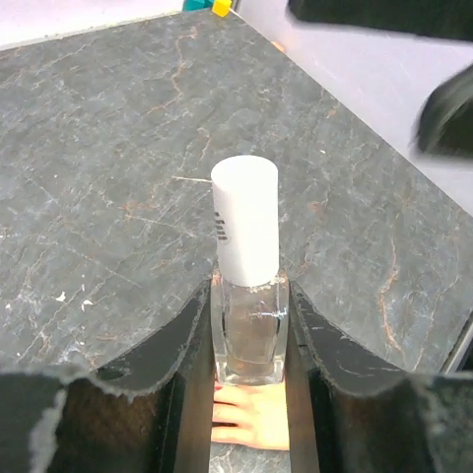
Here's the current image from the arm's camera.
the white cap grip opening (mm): 15
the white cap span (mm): 33
